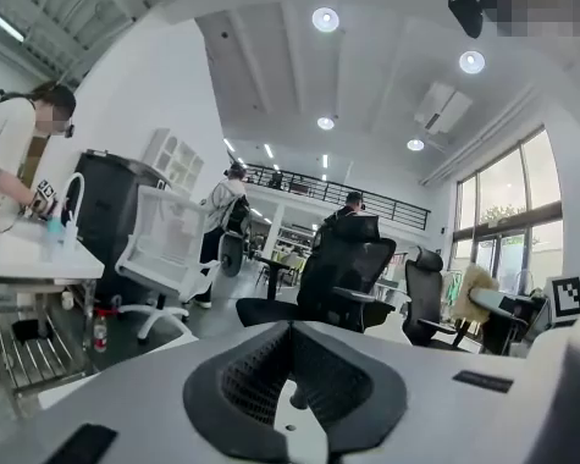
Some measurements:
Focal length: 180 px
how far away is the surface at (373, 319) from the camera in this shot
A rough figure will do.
3 ft
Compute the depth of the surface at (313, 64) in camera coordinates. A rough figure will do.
13 ft
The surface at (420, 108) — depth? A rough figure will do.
12 ft
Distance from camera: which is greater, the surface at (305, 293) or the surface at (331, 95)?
the surface at (331, 95)
